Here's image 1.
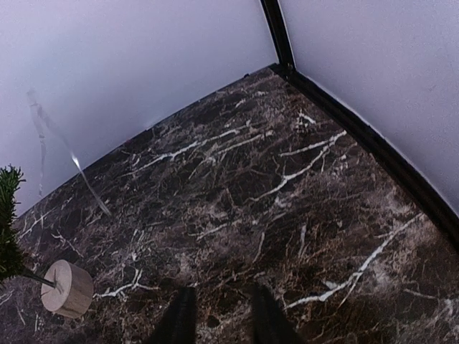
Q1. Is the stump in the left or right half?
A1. left

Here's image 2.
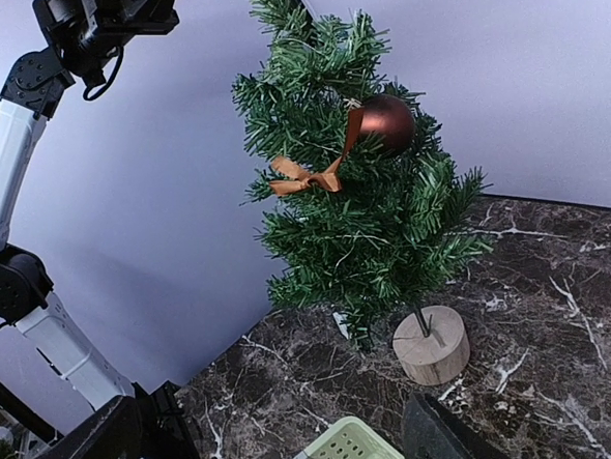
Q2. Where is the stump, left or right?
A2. right

